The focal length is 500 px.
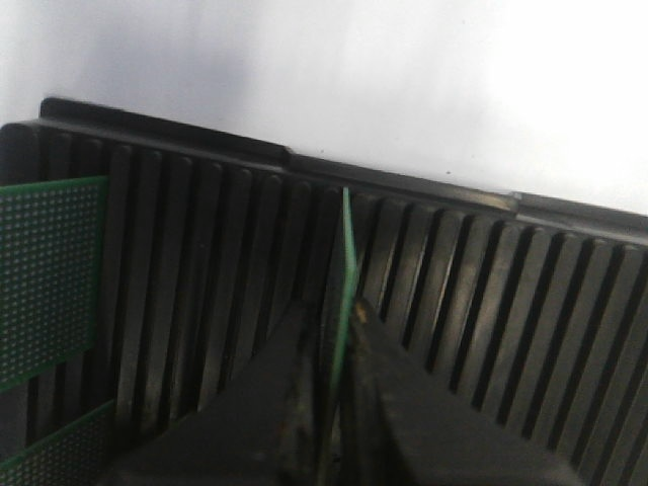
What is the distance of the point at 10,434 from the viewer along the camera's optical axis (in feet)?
0.56

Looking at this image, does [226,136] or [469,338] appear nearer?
[469,338]

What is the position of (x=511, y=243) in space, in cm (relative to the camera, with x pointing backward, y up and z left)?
(-15.3, -0.7, -5.7)

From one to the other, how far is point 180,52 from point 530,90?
0.422ft

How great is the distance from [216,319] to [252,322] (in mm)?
12

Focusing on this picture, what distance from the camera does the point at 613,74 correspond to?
18.0cm

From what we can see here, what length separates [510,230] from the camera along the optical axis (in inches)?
6.00

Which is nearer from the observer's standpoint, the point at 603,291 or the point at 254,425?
the point at 254,425

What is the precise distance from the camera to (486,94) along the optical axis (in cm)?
18.3

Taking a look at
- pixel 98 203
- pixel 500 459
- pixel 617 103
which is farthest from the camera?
pixel 617 103

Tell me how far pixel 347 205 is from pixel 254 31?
0.264 feet

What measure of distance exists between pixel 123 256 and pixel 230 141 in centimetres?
5.6

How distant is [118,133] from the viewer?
170 mm

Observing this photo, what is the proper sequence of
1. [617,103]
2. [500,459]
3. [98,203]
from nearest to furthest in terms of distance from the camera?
[500,459] < [98,203] < [617,103]

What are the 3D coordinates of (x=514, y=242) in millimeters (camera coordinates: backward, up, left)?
(-153, -7, -58)

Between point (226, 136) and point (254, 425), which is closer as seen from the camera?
point (254, 425)

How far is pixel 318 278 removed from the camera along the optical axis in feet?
0.52

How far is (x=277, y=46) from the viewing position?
183 millimetres

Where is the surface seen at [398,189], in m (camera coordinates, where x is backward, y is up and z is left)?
(-0.170, 0.011, -0.025)

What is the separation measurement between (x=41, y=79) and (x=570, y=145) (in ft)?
0.65

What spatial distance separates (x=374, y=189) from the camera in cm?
15.9

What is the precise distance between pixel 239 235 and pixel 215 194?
0.58 inches

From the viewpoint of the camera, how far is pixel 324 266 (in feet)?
0.52
